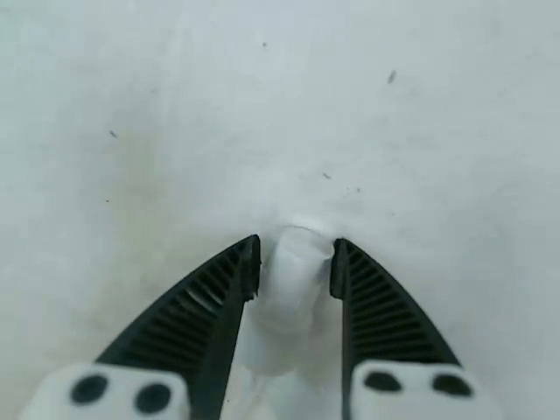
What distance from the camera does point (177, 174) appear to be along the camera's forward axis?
0.139m

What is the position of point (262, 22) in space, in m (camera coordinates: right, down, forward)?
(-0.007, -0.055, 0.116)

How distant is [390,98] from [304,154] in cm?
3.2

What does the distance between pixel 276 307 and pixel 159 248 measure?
0.050 m

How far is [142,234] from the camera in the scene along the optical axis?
14.9cm

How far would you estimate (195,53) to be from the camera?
0.122 meters

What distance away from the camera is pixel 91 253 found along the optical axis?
15.5cm

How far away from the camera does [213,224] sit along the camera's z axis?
145mm

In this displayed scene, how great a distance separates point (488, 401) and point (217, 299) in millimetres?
66

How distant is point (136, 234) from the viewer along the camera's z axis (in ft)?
0.490

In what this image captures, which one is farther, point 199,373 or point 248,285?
point 248,285

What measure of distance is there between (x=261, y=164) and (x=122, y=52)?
55 millimetres

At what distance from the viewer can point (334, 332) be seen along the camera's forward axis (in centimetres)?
15.1

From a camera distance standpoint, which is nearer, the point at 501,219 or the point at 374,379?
the point at 374,379

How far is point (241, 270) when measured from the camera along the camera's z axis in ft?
0.408

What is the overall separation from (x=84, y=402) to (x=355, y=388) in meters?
0.050

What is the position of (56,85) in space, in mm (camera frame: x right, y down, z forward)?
(-76, -41, 130)

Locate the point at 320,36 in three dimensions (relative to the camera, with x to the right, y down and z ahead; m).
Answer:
(0.010, -0.051, 0.116)

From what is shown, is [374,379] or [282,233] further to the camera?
[282,233]

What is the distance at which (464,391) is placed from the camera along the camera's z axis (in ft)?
0.248

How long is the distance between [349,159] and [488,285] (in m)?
0.069
